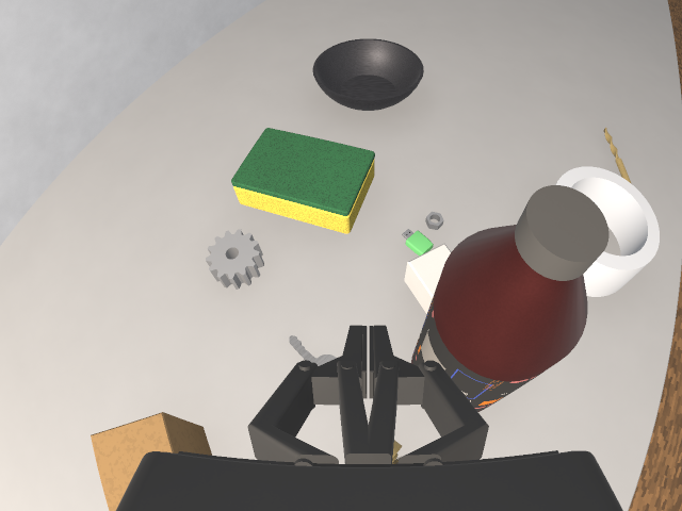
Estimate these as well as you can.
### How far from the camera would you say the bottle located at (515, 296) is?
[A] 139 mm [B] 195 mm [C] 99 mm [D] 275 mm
A

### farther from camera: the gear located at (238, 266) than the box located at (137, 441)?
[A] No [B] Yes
B

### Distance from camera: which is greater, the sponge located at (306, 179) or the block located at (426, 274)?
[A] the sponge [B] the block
A

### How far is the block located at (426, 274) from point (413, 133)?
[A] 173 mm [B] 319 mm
A

